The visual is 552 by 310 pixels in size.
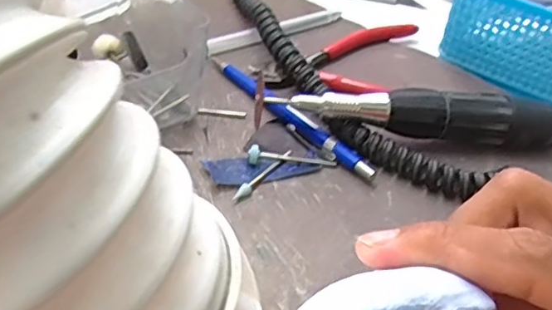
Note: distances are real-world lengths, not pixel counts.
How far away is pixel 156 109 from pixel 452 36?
0.654ft

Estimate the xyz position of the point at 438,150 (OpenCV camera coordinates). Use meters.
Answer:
(0.091, -0.003, 0.330)

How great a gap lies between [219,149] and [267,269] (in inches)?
3.24

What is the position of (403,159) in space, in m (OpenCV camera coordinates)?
(0.067, 0.003, 0.309)

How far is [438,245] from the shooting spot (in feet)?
0.505

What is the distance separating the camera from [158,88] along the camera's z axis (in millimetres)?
336

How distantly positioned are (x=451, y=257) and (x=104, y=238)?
10.0cm

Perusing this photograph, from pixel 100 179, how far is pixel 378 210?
228 millimetres

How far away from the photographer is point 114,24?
36.6cm

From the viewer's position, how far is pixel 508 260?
5.85 inches

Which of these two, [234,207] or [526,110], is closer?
[234,207]

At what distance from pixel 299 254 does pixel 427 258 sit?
12.2 cm

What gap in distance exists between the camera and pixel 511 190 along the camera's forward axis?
0.177m

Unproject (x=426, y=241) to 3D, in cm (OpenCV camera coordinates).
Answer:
(4.0, 2.3, 15.6)

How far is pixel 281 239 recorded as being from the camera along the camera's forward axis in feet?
0.909

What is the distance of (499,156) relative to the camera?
0.330 m

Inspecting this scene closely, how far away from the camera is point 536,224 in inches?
6.92

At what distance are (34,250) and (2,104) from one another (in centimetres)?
1.8

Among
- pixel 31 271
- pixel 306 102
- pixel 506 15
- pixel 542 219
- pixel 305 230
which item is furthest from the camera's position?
pixel 506 15

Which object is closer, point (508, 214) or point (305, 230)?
point (508, 214)

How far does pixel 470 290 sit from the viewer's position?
0.486 ft

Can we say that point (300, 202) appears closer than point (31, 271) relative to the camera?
No

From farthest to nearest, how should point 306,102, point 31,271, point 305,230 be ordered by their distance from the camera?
point 306,102 > point 305,230 > point 31,271
